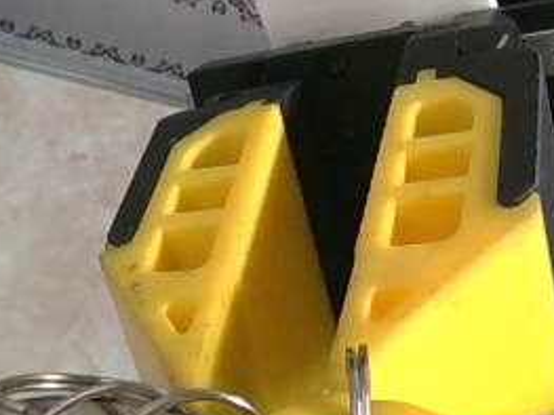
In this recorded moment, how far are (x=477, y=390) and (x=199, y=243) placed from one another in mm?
50

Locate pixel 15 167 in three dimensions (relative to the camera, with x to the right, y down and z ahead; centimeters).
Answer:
(-18.4, -3.0, 60.8)

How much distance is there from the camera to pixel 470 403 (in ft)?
0.365

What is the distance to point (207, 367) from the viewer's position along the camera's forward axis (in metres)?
0.114

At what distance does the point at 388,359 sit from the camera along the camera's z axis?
0.339 feet

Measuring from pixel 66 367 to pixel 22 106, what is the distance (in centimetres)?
22.9

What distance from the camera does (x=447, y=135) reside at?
12.9cm

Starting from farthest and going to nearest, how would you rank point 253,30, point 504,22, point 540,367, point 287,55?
point 253,30 → point 287,55 → point 504,22 → point 540,367

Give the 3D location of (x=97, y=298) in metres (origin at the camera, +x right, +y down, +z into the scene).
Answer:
(-0.114, 0.057, 0.553)

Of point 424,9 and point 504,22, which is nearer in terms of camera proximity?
point 504,22

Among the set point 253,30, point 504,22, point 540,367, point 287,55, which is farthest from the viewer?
point 253,30

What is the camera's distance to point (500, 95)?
0.133 m

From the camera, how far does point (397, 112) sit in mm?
137

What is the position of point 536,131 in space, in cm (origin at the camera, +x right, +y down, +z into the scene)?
(3.9, -1.1, 12.2)

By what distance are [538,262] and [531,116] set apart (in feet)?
0.085

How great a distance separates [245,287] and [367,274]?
23 mm

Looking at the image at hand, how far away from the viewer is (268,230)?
0.140m

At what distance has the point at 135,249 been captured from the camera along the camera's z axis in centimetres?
13.5

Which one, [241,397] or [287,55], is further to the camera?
[287,55]

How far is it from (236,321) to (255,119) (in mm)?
45

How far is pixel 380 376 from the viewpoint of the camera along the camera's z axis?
103 mm

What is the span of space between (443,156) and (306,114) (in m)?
0.048

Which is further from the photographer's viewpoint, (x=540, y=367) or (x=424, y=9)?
(x=424, y=9)
